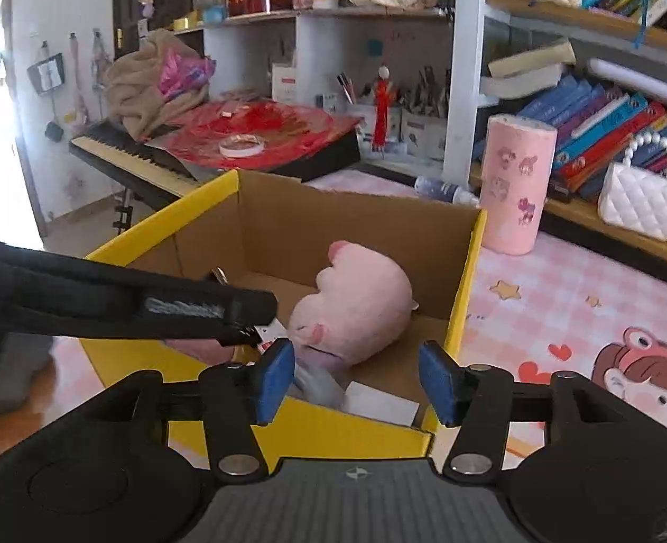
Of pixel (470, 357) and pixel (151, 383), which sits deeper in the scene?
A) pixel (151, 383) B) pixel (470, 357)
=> B
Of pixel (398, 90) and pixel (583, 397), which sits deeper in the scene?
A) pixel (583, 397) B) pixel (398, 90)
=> B
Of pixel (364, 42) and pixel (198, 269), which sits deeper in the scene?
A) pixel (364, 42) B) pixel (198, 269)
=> A
